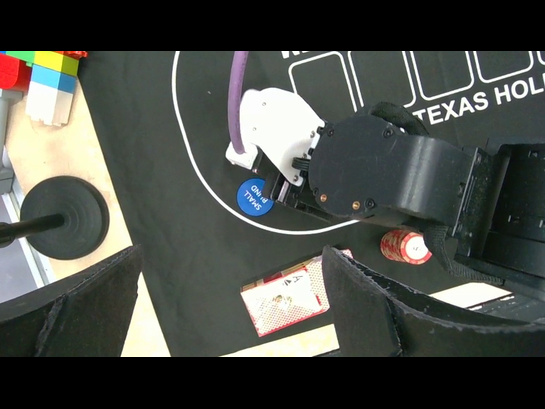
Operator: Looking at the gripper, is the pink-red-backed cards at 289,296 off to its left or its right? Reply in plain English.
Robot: Easy: right.
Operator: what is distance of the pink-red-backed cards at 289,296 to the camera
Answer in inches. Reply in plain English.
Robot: Around 15.5 in.
